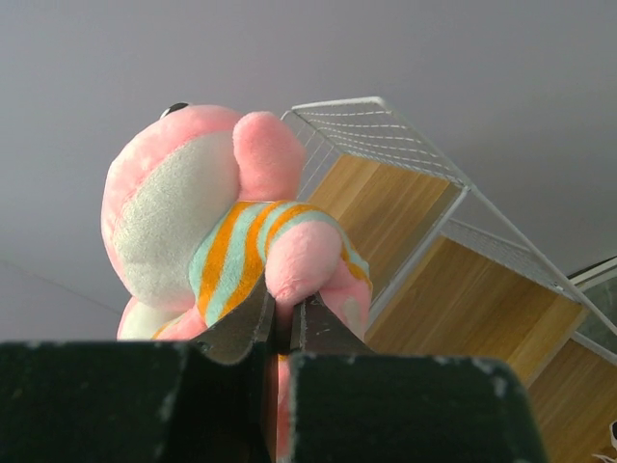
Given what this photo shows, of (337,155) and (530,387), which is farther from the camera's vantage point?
(530,387)

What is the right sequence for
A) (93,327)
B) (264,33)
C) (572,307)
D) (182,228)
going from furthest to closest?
(93,327)
(264,33)
(572,307)
(182,228)

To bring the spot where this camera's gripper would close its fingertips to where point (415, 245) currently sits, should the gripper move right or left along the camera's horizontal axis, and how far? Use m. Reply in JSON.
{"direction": "right", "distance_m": 0.071}

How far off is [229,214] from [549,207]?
46.7cm

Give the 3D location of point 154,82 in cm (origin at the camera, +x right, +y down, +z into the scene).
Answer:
(-16.1, -16.0, 39.5)

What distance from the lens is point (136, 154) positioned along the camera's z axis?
15.8cm

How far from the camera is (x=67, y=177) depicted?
466mm

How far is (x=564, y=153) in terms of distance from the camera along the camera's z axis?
41.8 centimetres

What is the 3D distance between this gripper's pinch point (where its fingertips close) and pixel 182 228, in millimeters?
52

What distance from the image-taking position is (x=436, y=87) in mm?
382

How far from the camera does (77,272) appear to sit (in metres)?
0.563

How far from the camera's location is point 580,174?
43.5 cm

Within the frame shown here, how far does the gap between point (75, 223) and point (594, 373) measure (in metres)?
0.695

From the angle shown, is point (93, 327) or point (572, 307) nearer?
point (572, 307)

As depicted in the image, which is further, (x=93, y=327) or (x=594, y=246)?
(x=93, y=327)

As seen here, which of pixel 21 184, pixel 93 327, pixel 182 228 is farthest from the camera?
pixel 93 327

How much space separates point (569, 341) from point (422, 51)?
42.2cm

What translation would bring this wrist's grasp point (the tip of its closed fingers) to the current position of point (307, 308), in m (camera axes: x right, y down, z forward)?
(0.006, 0.002, -0.048)

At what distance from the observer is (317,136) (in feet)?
1.286

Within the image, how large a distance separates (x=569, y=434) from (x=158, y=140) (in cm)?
54.8

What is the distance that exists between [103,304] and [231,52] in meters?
0.453

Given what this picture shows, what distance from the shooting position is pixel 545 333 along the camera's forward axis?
29.0 cm

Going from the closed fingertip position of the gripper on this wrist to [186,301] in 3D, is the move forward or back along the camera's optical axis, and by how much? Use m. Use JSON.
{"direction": "forward", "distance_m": 0.026}

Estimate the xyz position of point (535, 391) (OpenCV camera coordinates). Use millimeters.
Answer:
(305, 210, 498)

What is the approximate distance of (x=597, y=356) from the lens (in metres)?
0.465

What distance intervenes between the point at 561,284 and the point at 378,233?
14.8cm

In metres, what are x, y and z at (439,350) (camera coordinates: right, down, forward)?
(0.127, 0.112, 0.361)
